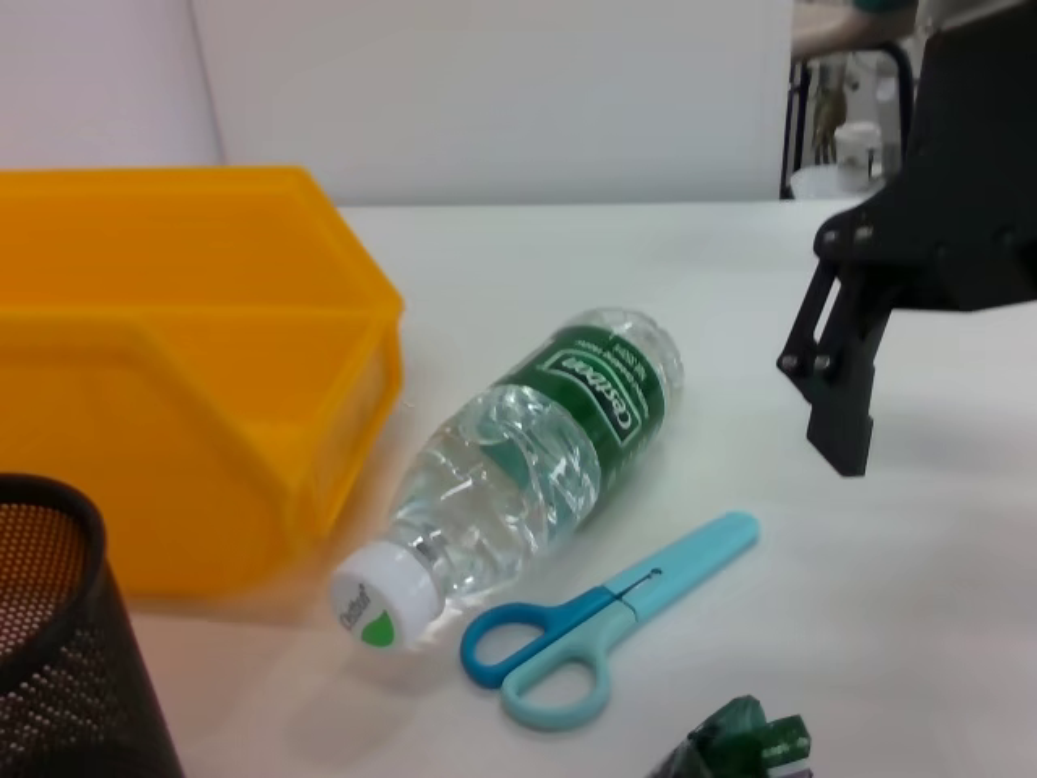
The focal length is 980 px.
Q: Ignore everything else; how wide is the bottle @ 506,478? (in m) Leave out the unit.
A: 0.059
Q: I need the width of the white cap @ 386,598. (in m) Leave out the unit.
A: 0.032
Q: Next, the distance between the scissors @ 580,628 and the white cap @ 386,598. (in m) Leave out the unit.
A: 0.069
